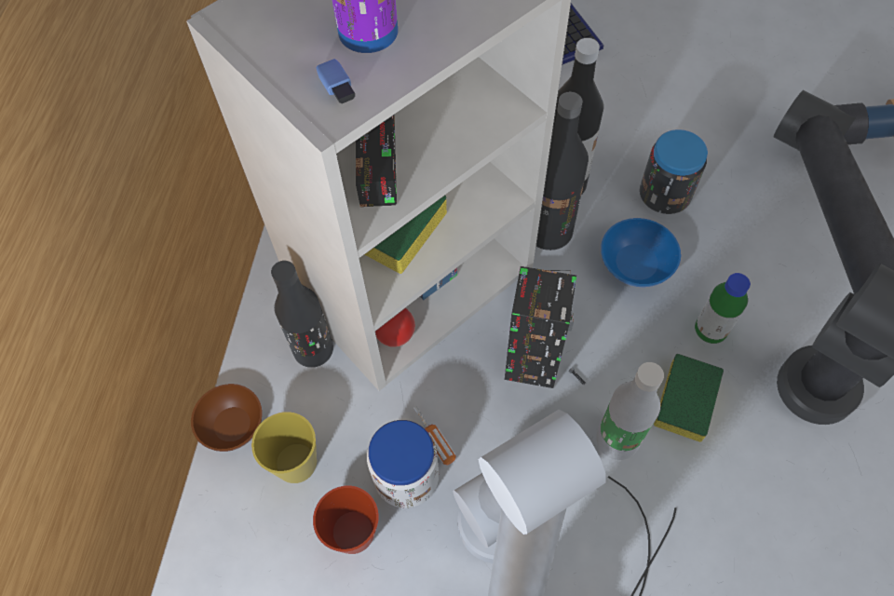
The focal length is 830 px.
1. I want to know how far the plug at (335,80) is from the screwdriver at (440,440). Give it in cm. Use a full sentence.
The real-world distance between the plug at (335,80) and the screwdriver at (440,440) is approximately 56.5 cm.
2. Which is farther from the spot the photo was taken from, the plug at (335,80) or the spot at (58,387)? Use a full sentence.
Between the plug at (335,80) and the spot at (58,387), the one lying at greater depth is the spot at (58,387).
3. The box at (538,326) is less than 200 cm from camera, true?
yes
4. For this image, is the camera closer to the spot at (858,61) or not, when compared with the spot at (658,272)?
no
5. How far does the camera sit from the screwdriver at (440,440)? Give it in cm. Use a full sentence.
The camera depth at the screwdriver at (440,440) is 113.9 cm.
